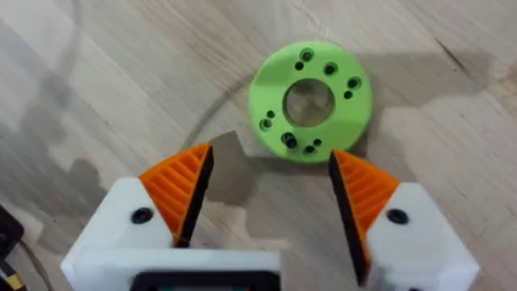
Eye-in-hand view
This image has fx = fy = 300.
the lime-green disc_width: 0.085 m
